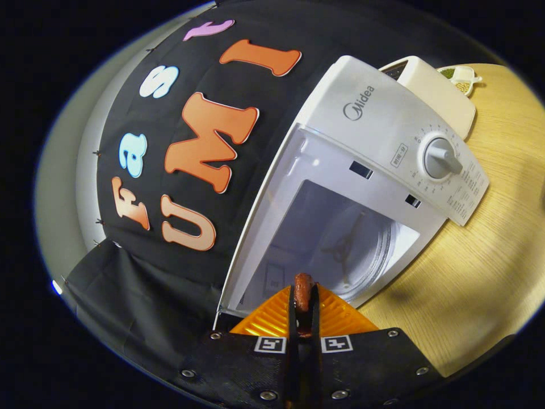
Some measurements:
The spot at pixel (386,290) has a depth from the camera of 8.9 in.
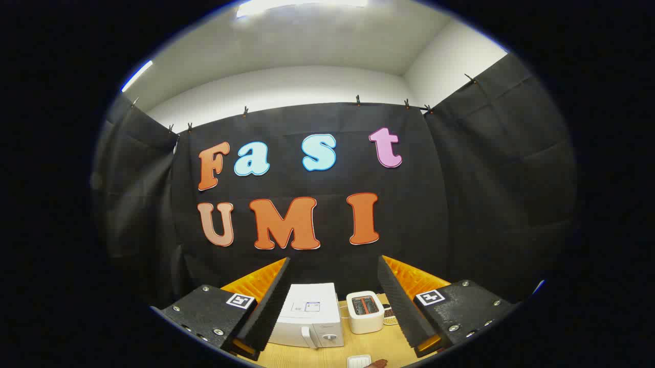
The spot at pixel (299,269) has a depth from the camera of 28.9 in.
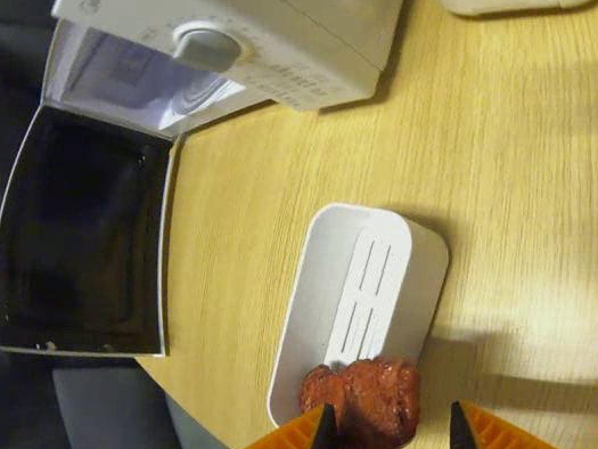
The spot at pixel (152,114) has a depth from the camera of 20.5 in.
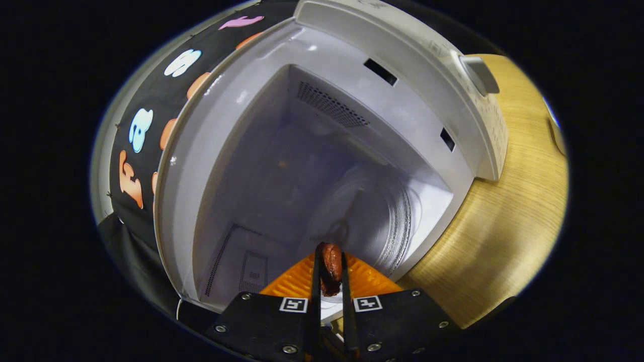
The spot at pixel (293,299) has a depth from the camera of 2.4 in.
